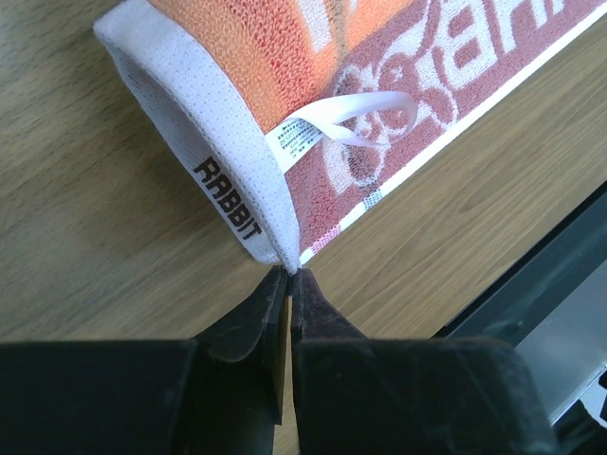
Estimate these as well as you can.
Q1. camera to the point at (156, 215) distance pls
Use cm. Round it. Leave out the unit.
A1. 15

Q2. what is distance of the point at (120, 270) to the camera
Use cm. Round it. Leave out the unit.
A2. 16

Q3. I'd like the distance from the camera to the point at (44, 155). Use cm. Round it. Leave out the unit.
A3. 12

